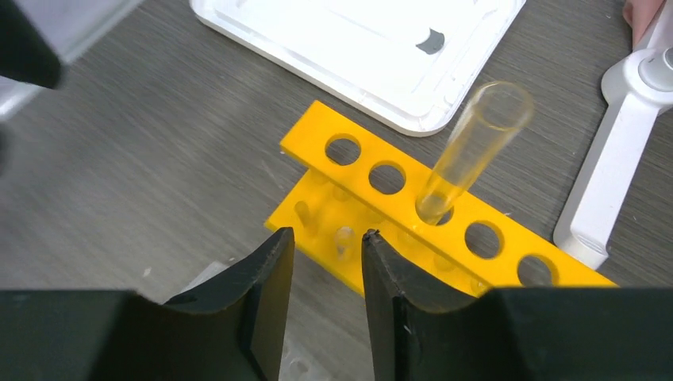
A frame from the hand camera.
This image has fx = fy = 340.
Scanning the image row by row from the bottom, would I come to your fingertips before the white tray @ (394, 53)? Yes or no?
Yes.

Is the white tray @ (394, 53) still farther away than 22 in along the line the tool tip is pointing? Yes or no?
no

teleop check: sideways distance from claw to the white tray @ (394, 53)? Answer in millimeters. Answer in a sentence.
The lateral move that lines the hand up with the white tray @ (394, 53) is 64 mm right.

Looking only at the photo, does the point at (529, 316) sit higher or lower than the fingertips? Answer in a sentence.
In the photo, the point at (529, 316) appears lower than the fingertips.

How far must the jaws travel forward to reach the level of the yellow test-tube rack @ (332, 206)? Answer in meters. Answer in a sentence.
The yellow test-tube rack @ (332, 206) lies ahead of the gripper tips, along the gripper axis, by 0.088 m.

